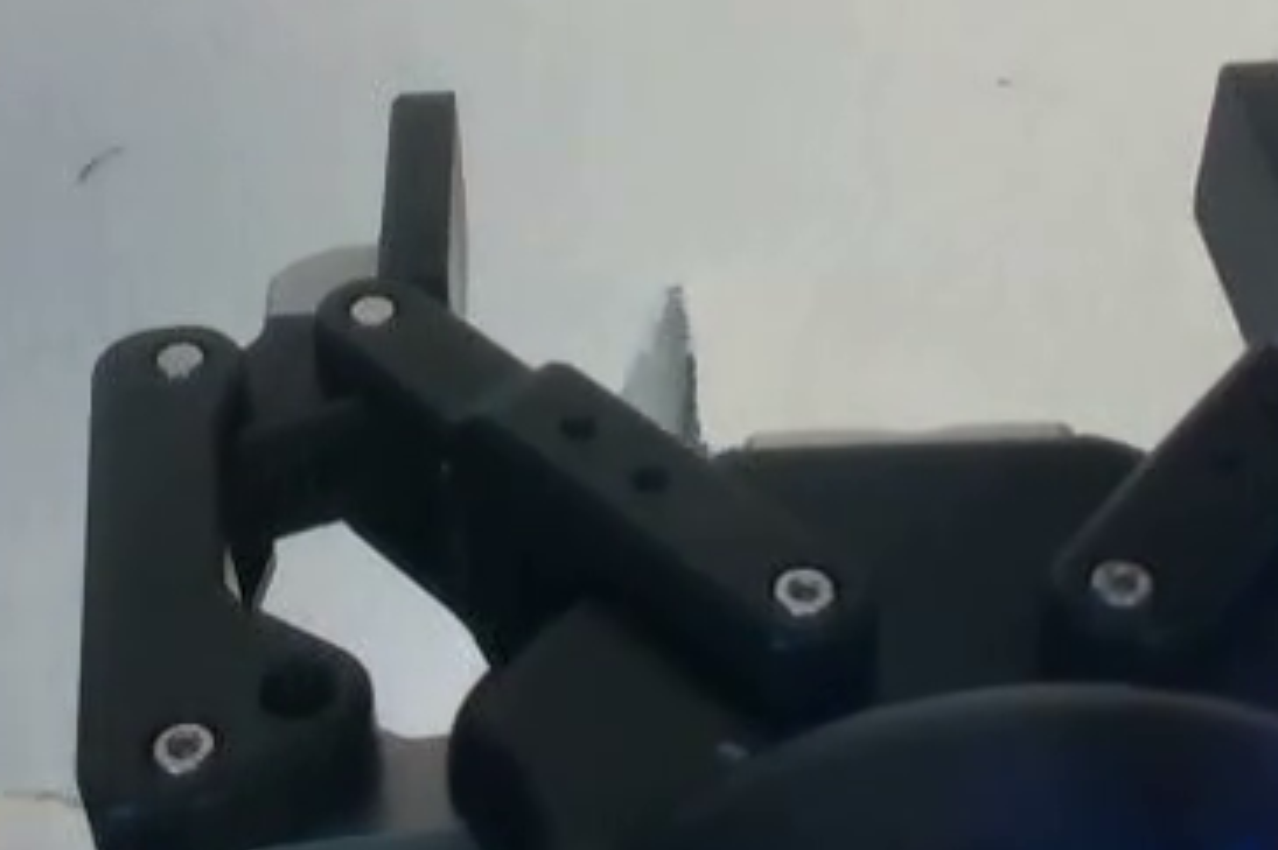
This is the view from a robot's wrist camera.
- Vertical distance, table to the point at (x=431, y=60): 0.00 meters.
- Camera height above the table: 0.41 meters.
